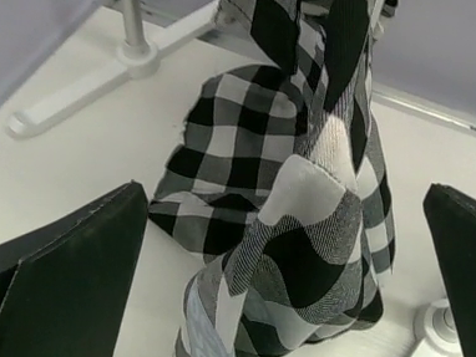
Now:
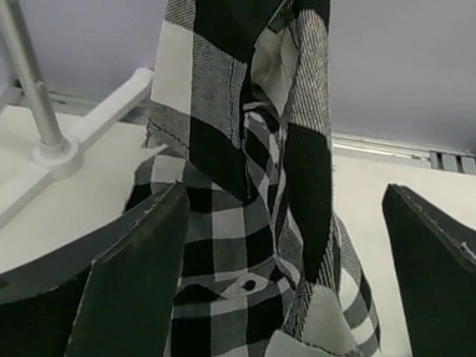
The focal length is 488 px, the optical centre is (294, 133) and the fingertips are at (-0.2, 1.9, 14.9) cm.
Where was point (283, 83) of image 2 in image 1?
out of view
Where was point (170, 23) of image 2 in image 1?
out of view
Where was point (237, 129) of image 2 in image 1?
[295, 1]
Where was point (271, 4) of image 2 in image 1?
out of view
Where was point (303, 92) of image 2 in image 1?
out of view
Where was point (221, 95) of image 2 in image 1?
out of view
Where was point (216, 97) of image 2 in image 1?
out of view
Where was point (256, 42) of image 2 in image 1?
out of view
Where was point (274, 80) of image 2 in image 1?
out of view
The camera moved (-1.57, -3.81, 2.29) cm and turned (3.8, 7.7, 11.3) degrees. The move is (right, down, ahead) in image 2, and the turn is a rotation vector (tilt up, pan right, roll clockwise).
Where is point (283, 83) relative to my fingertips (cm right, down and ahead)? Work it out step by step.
Match in image 1: out of view, so can't triangulate
Depth ≈ 18.0 cm
Right of the camera = (x - centre x) · depth / focal length = (283 - 294) · 18.0 / 488 = -0.4 cm
Down from the camera = (y - centre y) · depth / focal length = (83 - 133) · 18.0 / 488 = -1.8 cm
Offset = (right, down, depth) - fingertips = (-0.4, -1.8, 18.0) - (-0.2, 1.9, 14.9) = (-0.2, -3.7, 3.1) cm
Would closing now pinch that exact spot? no
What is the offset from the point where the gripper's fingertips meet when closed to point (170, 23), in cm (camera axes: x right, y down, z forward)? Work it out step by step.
Match in image 1: out of view, so can't triangulate
Depth ≈ 18.9 cm
Right of the camera = (x - centre x) · depth / focal length = (170 - 294) · 18.9 / 488 = -4.8 cm
Down from the camera = (y - centre y) · depth / focal length = (23 - 133) · 18.9 / 488 = -4.3 cm
Offset = (right, down, depth) - fingertips = (-4.8, -4.3, 18.9) - (-0.2, 1.9, 14.9) = (-4.6, -6.2, 4.0) cm
Would closing now pinch that exact spot? no
